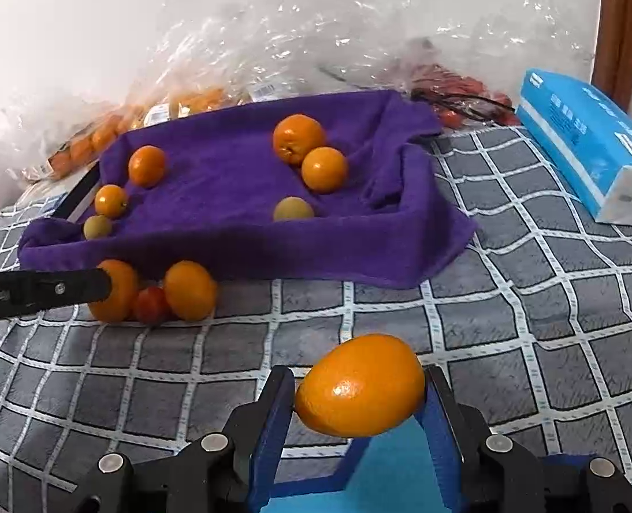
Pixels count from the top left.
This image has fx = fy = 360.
How far does the camera sit from pixel (x=604, y=186)? Tell me briefly.
About 17.7cm.

Which one's nearer, pixel (x=365, y=206) or pixel (x=186, y=463)? Answer in a sentence.
The closer one is pixel (x=186, y=463).

i need the depth for pixel (x=104, y=212)
Answer in a sentence.
The camera is 28.1cm from pixel (x=104, y=212).

Which would the camera see as farther away: pixel (x=328, y=368) or pixel (x=172, y=109)? Tell me briefly.
Pixel (x=172, y=109).

how far away is pixel (x=380, y=393) from the camera in this shot
Tell me briefly.
Somewhere near 9.5cm.

Q: distance between pixel (x=172, y=109) and pixel (x=380, y=393)? Tell me briefly.
Roughly 42.9cm in a straight line.

